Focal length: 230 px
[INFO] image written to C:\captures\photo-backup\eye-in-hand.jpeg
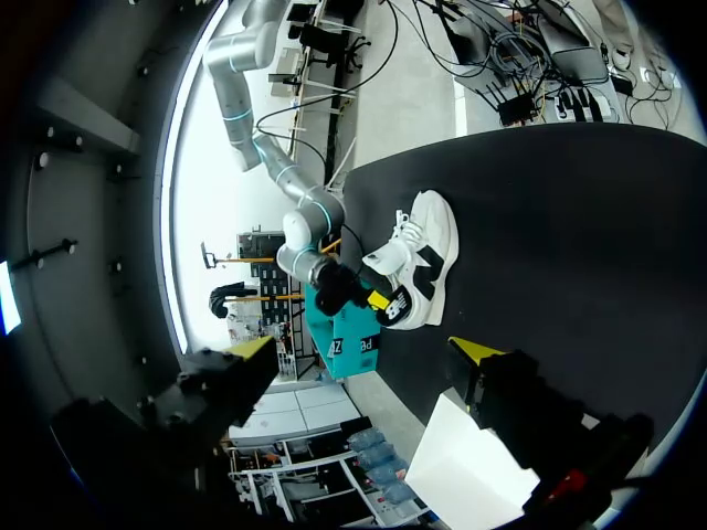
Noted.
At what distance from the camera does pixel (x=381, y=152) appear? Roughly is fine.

Roughly 2.2 m from the viewpoint.

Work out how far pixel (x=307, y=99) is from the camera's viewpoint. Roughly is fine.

I'd say 2.6 m.

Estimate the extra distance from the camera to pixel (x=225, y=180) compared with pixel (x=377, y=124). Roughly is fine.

0.6 m farther.

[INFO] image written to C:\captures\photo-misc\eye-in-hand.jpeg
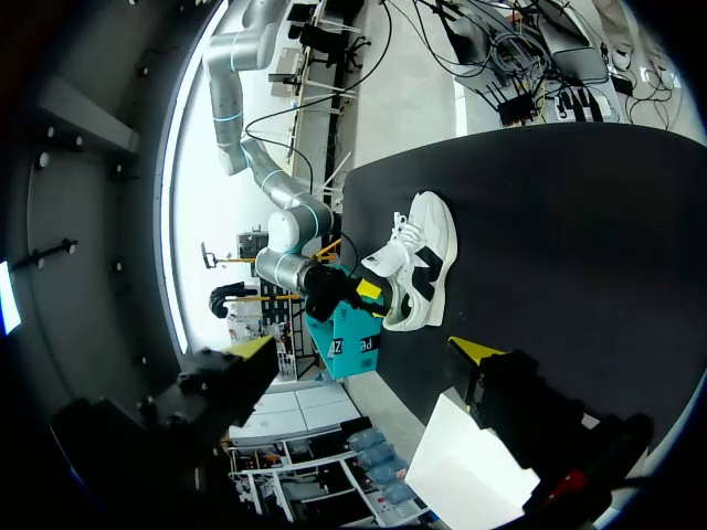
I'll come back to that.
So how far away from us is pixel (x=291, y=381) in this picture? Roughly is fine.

Close to 3.2 m.

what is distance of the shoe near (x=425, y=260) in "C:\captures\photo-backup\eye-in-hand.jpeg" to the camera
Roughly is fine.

About 0.4 m.

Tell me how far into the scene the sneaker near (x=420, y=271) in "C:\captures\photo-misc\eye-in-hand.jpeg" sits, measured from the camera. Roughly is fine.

Estimated at 0.4 m.

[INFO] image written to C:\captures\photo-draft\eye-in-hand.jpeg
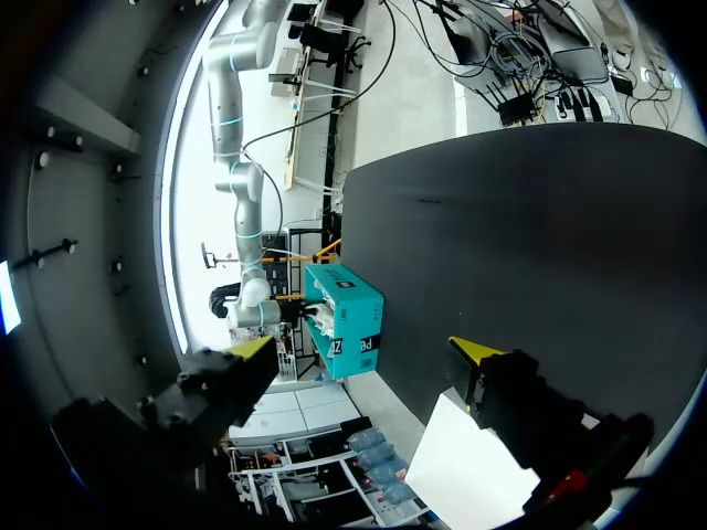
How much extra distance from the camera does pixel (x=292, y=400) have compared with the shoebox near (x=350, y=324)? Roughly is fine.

Pixel (x=292, y=400) sits 2.2 m further back.

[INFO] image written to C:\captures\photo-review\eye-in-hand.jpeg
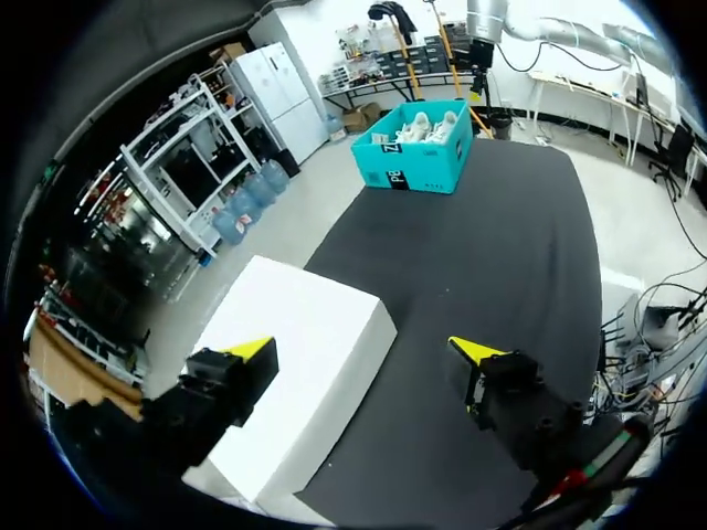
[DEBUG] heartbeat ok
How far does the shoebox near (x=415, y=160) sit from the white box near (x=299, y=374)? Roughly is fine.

Approximately 0.5 m.

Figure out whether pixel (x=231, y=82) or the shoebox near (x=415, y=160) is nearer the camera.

The nearer one is the shoebox near (x=415, y=160).

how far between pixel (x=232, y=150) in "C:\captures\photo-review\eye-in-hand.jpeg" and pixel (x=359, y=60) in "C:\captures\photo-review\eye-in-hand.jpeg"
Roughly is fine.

Straight line: 2.3 m.

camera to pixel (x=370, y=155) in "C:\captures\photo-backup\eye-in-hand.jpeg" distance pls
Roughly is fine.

Around 2.4 m.

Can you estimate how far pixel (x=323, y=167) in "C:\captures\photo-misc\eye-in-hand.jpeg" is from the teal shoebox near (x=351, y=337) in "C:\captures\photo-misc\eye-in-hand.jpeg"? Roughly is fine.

Looks like 3.3 m.

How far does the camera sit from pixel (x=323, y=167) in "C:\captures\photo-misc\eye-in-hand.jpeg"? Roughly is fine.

About 3.5 m.

